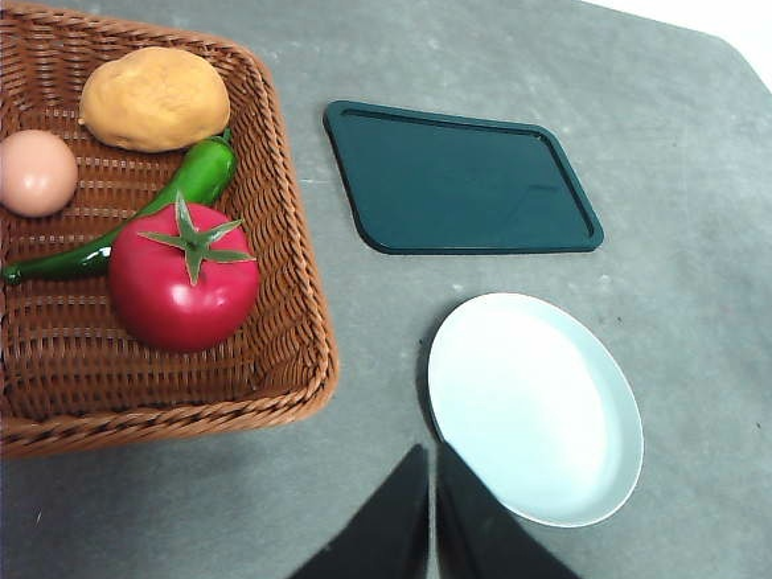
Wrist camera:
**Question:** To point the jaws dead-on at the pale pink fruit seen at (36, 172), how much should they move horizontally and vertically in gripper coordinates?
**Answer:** Left 226 millimetres; up 28 millimetres.

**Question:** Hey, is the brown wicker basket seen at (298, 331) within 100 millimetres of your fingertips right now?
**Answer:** No.

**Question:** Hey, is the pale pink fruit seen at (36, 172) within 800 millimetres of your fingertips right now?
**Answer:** Yes.

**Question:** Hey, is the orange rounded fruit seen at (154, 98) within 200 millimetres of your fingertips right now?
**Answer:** No.

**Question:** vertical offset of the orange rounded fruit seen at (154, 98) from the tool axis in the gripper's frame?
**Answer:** Up 67 millimetres.

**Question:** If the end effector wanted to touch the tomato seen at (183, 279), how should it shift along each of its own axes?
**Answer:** Left 130 millimetres; down 20 millimetres; forward 193 millimetres.

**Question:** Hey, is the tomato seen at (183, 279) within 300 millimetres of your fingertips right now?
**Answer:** Yes.

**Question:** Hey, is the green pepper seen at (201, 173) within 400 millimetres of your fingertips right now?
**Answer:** Yes.

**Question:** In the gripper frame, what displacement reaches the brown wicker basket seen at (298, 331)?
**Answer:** Left 81 millimetres; down 62 millimetres; forward 227 millimetres.

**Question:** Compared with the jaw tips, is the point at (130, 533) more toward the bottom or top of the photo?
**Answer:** Bottom.

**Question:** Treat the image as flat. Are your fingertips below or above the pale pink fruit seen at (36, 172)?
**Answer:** Below.

